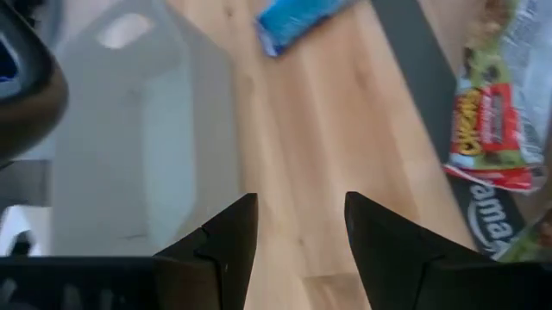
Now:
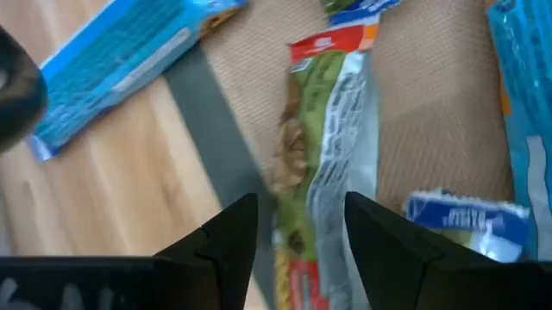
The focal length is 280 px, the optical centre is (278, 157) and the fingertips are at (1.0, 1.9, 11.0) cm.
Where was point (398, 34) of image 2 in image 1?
out of view
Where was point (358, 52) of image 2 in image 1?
out of view
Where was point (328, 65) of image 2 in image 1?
out of view
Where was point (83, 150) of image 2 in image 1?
[296, 52]
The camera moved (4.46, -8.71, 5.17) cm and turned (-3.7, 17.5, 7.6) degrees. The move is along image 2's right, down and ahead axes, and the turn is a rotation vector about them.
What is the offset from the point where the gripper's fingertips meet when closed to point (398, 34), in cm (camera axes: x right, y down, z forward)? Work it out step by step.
In image 1: out of view, so can't triangulate
Depth ≈ 11.4 cm
Right of the camera = (x - centre x) × depth / focal length = (398 - 278) × 11.4 / 280 = 4.9 cm
Down from the camera = (y - centre y) × depth / focal length = (34 - 157) × 11.4 / 280 = -5.0 cm
From the fingertips = (right, down, depth) - fingertips = (4.9, -5.0, 11.4) - (1.0, 1.9, 11.0) = (3.9, -6.9, 0.4) cm
Between the fingers? no
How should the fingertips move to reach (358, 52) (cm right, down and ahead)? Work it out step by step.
In image 1: out of view, so can't triangulate
Depth ≈ 10.3 cm
Right of the camera = (x - centre x) × depth / focal length = (358 - 278) × 10.3 / 280 = 2.9 cm
Down from the camera = (y - centre y) × depth / focal length = (52 - 157) × 10.3 / 280 = -3.9 cm
From the fingertips = (right, down, depth) - fingertips = (2.9, -3.9, 10.3) - (1.0, 1.9, 11.0) = (1.9, -5.8, -0.7) cm
Between the fingers? no
